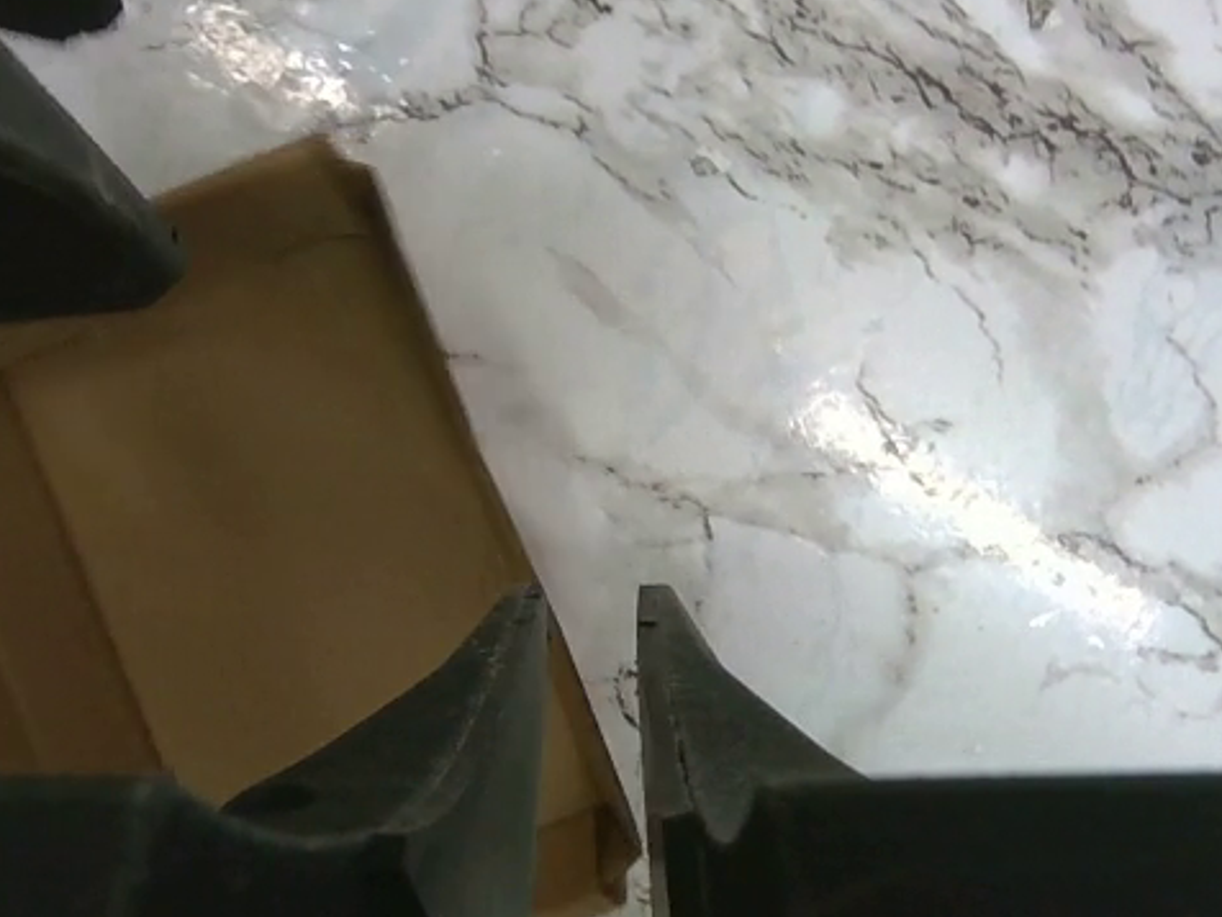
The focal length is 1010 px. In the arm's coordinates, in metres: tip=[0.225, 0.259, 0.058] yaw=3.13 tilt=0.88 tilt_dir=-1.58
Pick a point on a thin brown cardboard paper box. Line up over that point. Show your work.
Thin brown cardboard paper box: at (175, 535)
Where the gripper would land: (599, 582)
Offset right in the image: about -0.080 m
Offset up in the image: about 0.010 m
Image right, in the arm's axes = (cos(yaw), sin(yaw)) = (cos(3.13), sin(3.13)) = (-1.000, 0.012)
Image up, in the arm's axes = (-sin(yaw), cos(yaw)) = (-0.012, -1.000)
Move = offset right * image right + offset up * image up = -0.080 * (-1.000, 0.012) + 0.010 * (-0.012, -1.000) = (0.080, -0.011) m
Target = tip + move = (0.225, 0.259) + (0.080, -0.011) = (0.305, 0.248) m
Distance to move = sqrt(0.080^2 + (-0.011)^2) = 0.081 m
Lined up to begin with (within 0.02 m)? 0.081 >= 0.02, so no
